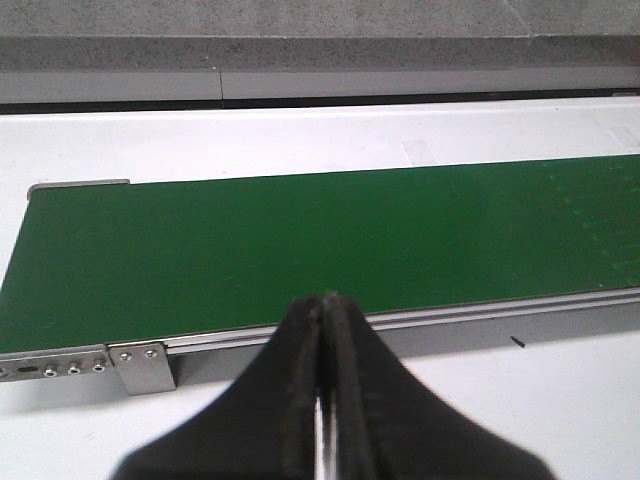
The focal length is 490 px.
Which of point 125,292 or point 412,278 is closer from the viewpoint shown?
point 125,292

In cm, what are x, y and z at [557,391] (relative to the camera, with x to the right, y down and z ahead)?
(18.5, 13.6, 38.7)

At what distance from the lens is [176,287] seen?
13.59 inches

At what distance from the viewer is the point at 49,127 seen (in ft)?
1.833

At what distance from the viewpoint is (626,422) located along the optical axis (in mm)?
373

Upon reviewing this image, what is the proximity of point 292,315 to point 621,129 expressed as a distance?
678mm

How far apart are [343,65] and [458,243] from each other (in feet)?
0.956

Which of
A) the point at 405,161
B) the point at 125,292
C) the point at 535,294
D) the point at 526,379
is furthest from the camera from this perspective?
the point at 405,161

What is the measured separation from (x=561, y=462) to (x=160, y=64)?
533mm

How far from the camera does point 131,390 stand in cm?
35.3

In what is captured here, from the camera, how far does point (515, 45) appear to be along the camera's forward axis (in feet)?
1.951

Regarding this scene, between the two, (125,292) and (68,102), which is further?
(68,102)

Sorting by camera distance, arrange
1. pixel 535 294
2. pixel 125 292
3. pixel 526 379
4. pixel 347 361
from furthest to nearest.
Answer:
pixel 526 379 > pixel 535 294 > pixel 125 292 > pixel 347 361

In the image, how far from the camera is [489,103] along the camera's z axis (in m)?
0.659

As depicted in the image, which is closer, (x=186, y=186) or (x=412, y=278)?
(x=412, y=278)

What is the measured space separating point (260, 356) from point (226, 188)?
0.338m

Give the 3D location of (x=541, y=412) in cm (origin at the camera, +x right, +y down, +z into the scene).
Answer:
(16.7, 14.7, 37.4)

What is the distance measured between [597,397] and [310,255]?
250mm

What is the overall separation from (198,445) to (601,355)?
0.438 m

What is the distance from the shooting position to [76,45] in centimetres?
52.3

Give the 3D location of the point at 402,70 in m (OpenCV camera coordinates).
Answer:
(0.100, -0.181, 0.603)

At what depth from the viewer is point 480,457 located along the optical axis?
0.061m

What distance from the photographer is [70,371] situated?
1.019ft
